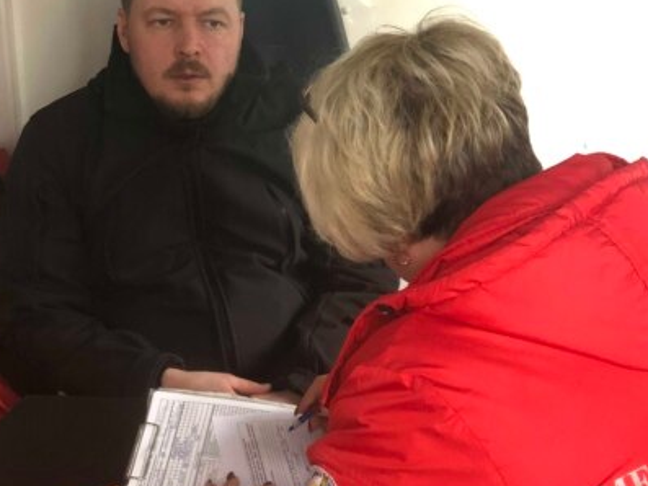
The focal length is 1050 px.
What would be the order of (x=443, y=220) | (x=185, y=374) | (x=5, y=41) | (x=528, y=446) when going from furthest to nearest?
(x=5, y=41) > (x=185, y=374) > (x=443, y=220) > (x=528, y=446)

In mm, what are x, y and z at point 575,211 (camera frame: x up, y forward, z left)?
(29, 966, -232)

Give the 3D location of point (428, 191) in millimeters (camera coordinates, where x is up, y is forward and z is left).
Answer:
(52, 1065, -106)

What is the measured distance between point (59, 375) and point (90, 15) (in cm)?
75

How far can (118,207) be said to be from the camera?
69.1 inches

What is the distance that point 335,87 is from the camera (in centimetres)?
110

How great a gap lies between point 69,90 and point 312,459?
50.8 inches

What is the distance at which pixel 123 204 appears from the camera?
1753mm

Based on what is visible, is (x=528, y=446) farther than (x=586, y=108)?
No

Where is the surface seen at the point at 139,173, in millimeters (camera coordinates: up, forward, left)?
(116, 1759, 308)

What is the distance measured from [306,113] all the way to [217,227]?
65 centimetres

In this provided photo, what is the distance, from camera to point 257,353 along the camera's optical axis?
5.77 ft

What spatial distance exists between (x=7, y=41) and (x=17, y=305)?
1.79ft

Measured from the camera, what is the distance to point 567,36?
1934 mm

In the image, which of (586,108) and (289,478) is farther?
(586,108)

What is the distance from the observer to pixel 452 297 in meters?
0.92

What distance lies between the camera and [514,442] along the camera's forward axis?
0.88 metres

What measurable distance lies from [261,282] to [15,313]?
40cm

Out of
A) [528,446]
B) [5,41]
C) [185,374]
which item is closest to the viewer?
[528,446]

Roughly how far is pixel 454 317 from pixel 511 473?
0.46ft

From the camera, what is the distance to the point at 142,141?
1.77 m

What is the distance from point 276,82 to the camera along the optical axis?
5.95 feet
